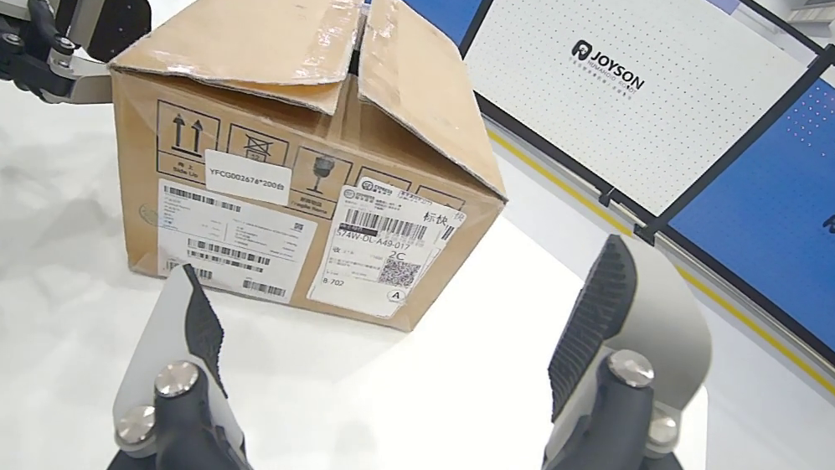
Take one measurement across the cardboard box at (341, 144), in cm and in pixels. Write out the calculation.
Actual size ≈ 23.1 cm
Endpoints: (113, 95), (501, 179)
Size in pixels = √((501 - 113)² + (179 - 95)²) = 397 px
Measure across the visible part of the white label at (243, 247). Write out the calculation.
Actual size ≈ 10.1 cm
Endpoints: (158, 224), (303, 263)
Size in pixels = √((303 - 158)² + (263 - 224)²) = 150 px
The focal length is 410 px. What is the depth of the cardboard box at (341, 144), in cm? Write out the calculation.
Distance = focal length · actual size / size in pixels = 410 · 23.1 / 397 = 23.9 cm
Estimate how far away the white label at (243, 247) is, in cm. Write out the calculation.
Distance = focal length · actual size / size in pixels = 410 · 10.1 / 150 = 27.6 cm
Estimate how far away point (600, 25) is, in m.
2.04
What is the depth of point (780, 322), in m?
2.10
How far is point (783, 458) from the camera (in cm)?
141.6
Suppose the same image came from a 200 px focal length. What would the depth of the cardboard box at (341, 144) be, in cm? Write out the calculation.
Distance = focal length · actual size / size in pixels = 200 · 23.1 / 397 = 11.6 cm
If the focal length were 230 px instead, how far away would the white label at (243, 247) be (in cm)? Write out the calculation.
Distance = focal length · actual size / size in pixels = 230 · 10.1 / 150 = 15.5 cm
